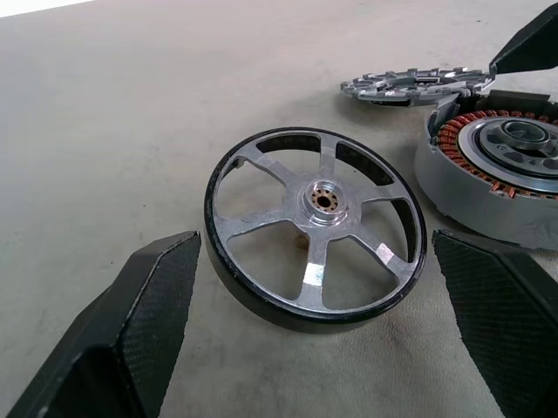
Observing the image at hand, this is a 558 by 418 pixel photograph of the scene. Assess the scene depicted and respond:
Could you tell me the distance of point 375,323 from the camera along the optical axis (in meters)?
0.115

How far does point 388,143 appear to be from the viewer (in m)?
0.194

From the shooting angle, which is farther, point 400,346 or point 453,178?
point 453,178

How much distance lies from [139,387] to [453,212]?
131 millimetres

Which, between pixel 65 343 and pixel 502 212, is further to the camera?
pixel 502 212

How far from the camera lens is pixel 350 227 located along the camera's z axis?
0.105 meters

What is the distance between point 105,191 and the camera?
6.80 inches

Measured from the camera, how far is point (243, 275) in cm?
8.9

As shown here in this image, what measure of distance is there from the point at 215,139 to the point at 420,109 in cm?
13.2

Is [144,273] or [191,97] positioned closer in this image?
[144,273]

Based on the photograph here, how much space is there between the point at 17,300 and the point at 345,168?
138 mm

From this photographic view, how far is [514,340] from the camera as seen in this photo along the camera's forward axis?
0.067 m

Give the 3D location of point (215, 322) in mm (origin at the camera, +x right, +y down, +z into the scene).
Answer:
(-22, 38, 117)

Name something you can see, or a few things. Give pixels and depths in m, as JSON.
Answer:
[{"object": "spoked rotor", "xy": [316, 228], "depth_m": 0.103}]

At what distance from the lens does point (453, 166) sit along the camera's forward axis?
0.445 feet

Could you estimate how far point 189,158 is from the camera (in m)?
0.190

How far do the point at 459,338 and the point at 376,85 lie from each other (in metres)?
0.147

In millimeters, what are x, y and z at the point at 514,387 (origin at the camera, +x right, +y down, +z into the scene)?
(47, 35, 68)
